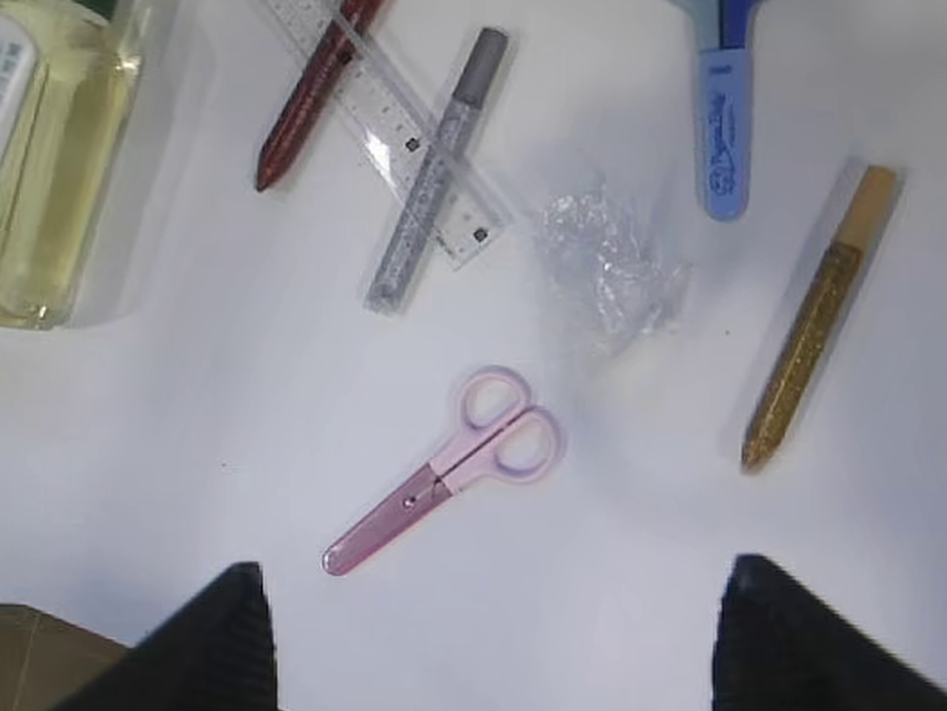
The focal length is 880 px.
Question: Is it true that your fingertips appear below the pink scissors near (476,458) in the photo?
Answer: Yes

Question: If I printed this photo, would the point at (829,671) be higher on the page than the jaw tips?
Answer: No

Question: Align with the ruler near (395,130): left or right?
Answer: Left

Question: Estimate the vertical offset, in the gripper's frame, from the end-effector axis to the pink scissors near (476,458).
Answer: 11.1 cm down

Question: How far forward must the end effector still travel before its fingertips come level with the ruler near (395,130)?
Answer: Roughly 31.0 cm

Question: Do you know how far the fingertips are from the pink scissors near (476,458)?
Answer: Roughly 26.5 cm

